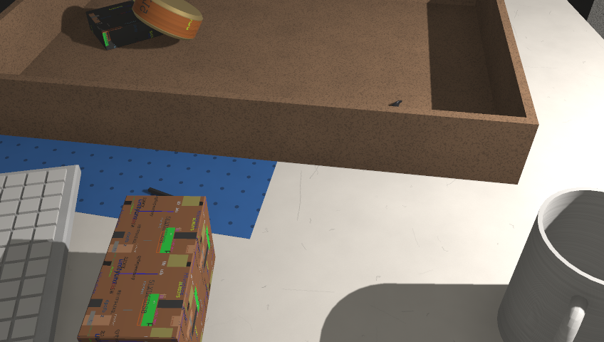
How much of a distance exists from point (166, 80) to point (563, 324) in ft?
1.71

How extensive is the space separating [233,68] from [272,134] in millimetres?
189

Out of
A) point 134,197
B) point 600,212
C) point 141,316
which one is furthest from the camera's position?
point 134,197

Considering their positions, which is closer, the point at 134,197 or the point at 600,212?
the point at 600,212

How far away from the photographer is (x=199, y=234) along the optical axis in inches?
16.32

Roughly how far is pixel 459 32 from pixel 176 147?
436 mm

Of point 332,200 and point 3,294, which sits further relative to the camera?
point 332,200

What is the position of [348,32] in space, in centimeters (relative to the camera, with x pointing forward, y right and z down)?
(78.2, 6.5, -19.4)

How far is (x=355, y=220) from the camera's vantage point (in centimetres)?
52.1

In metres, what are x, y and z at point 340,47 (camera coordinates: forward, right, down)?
(0.751, 0.052, -0.166)

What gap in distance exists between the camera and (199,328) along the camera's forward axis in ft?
1.37

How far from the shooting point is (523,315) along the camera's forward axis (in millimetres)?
394

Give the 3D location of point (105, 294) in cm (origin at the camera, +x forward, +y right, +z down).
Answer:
(36.8, -13.0, 8.1)

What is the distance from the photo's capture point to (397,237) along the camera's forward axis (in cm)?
50.6

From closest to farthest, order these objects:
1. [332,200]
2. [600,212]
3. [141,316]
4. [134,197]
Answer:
[141,316] < [600,212] < [134,197] < [332,200]

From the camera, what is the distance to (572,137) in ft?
2.02

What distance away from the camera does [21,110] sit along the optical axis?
586 millimetres

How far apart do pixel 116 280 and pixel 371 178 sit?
0.914ft

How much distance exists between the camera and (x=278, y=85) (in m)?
0.68

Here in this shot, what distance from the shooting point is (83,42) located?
0.76m

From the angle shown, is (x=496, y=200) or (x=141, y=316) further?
(x=496, y=200)

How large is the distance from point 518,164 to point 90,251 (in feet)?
1.33

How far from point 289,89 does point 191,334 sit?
14.33 inches
